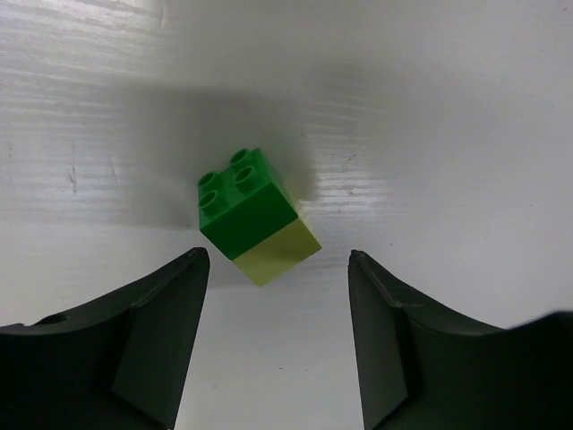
**Distance, the pale lime brick at x=277, y=251 to point x=168, y=105? No need to be exact. Say it as you would aloud.**
seven centimetres

**If you measured straight from point x=252, y=194 to point x=446, y=67 with a ruler, what would you get? No need to be exact. Say it as you would aloud.**
ten centimetres

**How far is the dark green brick at x=245, y=202 to point x=141, y=390? No need to be exact. Say it as you would aloud.**
six centimetres

**Is the pale lime brick at x=277, y=251 out past 20 centimetres from the camera?**
nope

**How far does the camera sit from the dark green brick at x=245, y=202? No need to be exact. Say it as you would aloud.**
twelve centimetres

**Let me check the distance from point x=78, y=288 to point x=481, y=262. No need to be exact. Say it as you would aloud.**
twenty-three centimetres

**which is nearer, point x=252, y=194 or point x=446, y=67**
point x=252, y=194

